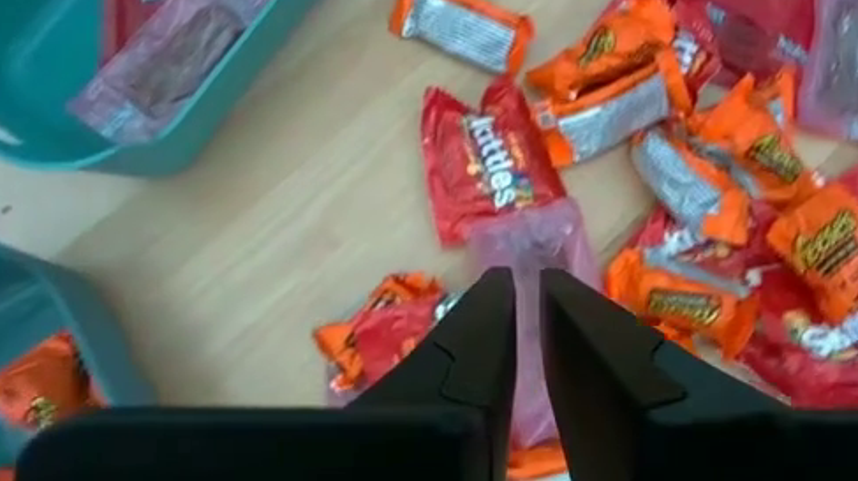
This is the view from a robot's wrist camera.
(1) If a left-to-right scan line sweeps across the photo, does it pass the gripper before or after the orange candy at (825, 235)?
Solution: before
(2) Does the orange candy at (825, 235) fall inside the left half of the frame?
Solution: no
